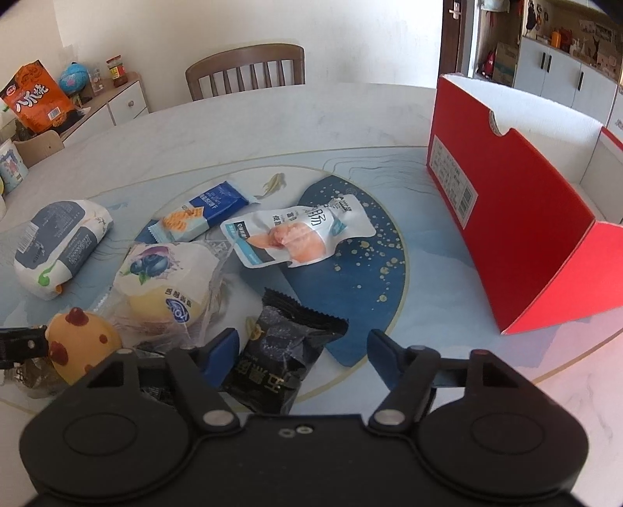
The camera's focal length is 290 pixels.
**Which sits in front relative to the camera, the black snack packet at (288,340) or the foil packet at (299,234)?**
The black snack packet.

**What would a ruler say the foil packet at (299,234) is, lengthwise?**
10.4 centimeters.

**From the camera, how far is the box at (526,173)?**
12.7 centimeters.

